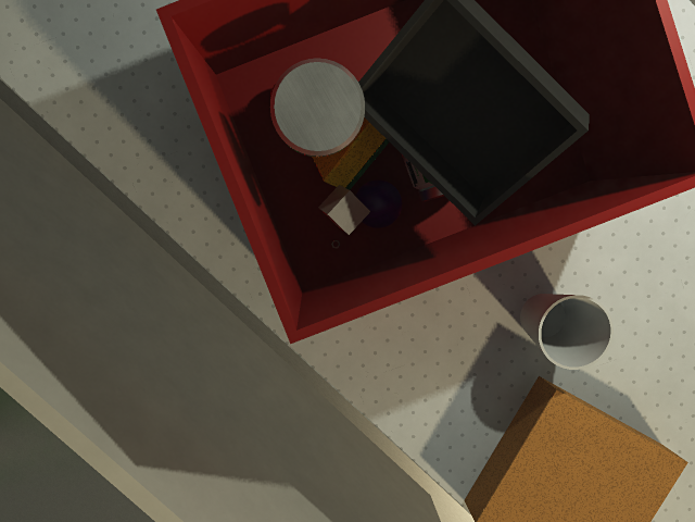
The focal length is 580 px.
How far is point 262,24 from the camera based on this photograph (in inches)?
22.79

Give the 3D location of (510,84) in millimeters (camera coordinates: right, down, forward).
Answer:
(152, -165, 548)

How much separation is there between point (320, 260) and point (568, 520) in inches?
17.10

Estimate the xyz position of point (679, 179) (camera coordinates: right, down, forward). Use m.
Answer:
(0.291, -0.071, 0.519)

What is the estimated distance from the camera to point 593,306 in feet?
2.173

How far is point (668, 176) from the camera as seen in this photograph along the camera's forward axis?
0.555 m

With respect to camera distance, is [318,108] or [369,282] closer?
[318,108]

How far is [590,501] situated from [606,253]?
0.302 m

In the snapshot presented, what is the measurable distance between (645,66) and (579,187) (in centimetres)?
18.8

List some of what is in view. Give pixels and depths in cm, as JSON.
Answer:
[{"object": "cube", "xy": [344, 209], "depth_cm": 61.7}, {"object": "cup", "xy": [568, 328], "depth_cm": 72.8}, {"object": "can", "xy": [317, 107], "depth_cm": 51.5}, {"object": "bin", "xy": [468, 106], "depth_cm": 57.0}]

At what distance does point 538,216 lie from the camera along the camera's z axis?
23.99 inches

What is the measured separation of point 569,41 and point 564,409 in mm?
420

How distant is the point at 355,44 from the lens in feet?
2.277

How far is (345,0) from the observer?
1.994 feet

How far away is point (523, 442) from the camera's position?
700 mm

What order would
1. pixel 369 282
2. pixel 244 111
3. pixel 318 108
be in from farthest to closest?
pixel 244 111 > pixel 369 282 > pixel 318 108

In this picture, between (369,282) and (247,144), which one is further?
(247,144)

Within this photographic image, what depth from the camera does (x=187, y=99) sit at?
69.2 cm
